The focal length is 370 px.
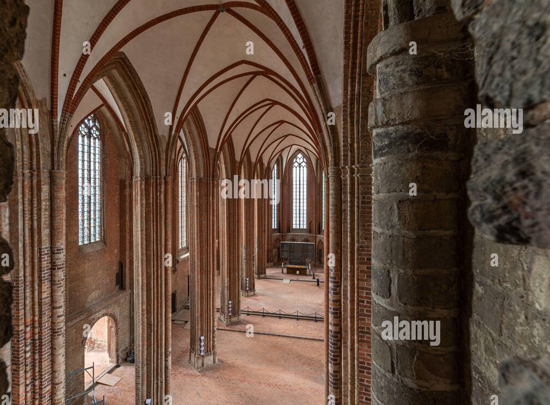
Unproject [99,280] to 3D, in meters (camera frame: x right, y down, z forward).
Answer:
(-5.67, 2.53, 11.64)

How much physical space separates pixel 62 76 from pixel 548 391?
726 cm

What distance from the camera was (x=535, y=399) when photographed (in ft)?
3.47

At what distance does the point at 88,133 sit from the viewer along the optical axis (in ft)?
37.2

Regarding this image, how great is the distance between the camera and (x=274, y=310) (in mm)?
17016

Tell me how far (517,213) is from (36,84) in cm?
685

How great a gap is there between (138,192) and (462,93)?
864 cm

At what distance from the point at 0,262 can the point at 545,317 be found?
1710 millimetres

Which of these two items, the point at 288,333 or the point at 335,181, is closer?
the point at 335,181

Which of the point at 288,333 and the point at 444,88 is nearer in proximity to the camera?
the point at 444,88

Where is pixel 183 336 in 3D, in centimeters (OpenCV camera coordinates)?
(-357, 521, 1411)

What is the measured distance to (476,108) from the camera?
5.46ft

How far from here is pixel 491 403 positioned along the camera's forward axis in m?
1.43

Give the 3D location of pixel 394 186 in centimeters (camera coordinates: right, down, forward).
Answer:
(56, -7, 182)

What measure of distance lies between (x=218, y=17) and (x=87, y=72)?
10.3ft

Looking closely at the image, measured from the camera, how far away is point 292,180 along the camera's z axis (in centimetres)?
2847

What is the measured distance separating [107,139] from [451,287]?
492 inches

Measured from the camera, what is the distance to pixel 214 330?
40.2ft

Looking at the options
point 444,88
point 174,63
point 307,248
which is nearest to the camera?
point 444,88

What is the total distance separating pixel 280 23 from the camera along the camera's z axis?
6.75 m

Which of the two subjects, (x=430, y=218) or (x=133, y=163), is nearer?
(x=430, y=218)

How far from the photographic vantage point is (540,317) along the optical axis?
1.15 meters

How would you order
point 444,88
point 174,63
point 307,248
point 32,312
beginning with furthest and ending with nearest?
point 307,248
point 174,63
point 32,312
point 444,88
